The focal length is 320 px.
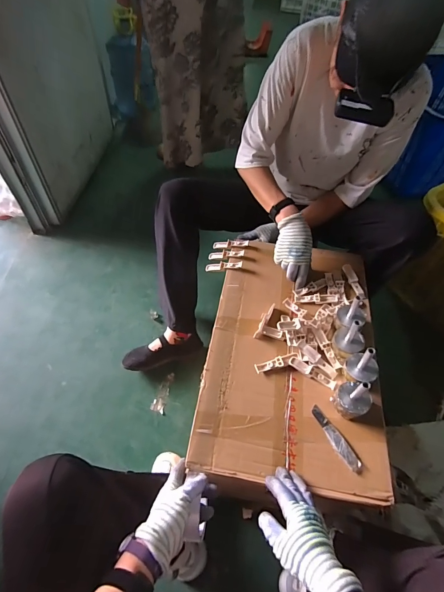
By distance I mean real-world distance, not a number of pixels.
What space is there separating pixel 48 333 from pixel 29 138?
26.26 inches

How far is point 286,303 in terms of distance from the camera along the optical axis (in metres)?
0.769

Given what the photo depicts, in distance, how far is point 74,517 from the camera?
44.1 centimetres

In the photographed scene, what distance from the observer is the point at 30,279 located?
1.195 meters

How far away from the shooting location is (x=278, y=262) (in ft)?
2.602

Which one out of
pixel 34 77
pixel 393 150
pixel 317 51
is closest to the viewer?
pixel 317 51

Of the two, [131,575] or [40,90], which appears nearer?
[131,575]

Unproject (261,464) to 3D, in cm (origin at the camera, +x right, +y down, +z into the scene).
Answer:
(6.9, 29.6, 55.8)

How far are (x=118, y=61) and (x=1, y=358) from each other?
181.7 centimetres

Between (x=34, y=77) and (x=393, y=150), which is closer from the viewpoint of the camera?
(x=393, y=150)

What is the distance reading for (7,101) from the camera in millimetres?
993

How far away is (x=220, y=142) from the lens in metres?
1.568

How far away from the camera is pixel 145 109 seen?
1861 millimetres

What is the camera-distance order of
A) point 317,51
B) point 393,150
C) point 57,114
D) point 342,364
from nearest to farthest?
1. point 342,364
2. point 317,51
3. point 393,150
4. point 57,114

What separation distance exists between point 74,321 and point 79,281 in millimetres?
181

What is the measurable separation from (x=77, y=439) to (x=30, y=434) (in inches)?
5.15

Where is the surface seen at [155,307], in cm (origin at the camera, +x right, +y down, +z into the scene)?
(-24.1, 4.1, 115.2)

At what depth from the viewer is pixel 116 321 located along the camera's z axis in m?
1.125

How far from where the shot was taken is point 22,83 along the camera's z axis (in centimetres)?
102.0

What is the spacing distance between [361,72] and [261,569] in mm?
1043

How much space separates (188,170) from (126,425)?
1.228m

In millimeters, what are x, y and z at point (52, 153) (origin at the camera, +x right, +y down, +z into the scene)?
(-653, -551, 1236)

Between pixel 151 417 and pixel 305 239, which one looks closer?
pixel 305 239
